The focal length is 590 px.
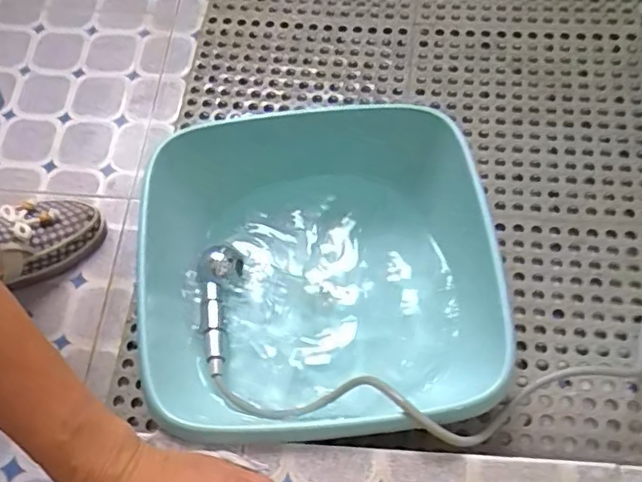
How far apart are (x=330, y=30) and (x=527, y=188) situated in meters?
0.348

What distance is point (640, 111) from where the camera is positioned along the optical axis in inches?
30.34

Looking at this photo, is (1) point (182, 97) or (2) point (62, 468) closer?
(2) point (62, 468)

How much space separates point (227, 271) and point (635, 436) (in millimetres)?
429

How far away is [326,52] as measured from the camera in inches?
32.97

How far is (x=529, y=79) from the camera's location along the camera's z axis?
80.8 centimetres

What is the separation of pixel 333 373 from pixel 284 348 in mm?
59

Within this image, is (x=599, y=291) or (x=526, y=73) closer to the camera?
(x=599, y=291)

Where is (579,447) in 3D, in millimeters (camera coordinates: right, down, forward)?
(247, 200, 550)

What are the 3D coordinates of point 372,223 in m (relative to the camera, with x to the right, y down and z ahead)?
(0.056, -0.015, 0.669)

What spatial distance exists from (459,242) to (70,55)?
61.6cm

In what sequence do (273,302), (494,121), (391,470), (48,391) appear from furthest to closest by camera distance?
1. (494,121)
2. (273,302)
3. (391,470)
4. (48,391)

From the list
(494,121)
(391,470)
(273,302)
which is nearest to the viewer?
(391,470)

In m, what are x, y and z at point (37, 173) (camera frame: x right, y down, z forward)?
(-0.357, -0.080, 0.746)

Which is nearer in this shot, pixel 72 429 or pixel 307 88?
pixel 72 429

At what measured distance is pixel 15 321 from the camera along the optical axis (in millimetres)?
346

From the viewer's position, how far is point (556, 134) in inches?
29.70

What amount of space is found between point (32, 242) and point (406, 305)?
0.404m

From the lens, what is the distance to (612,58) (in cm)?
81.9

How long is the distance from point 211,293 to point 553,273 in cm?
37.2

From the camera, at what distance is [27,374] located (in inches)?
13.17

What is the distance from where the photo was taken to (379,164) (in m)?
0.643

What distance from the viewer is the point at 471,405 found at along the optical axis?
469mm
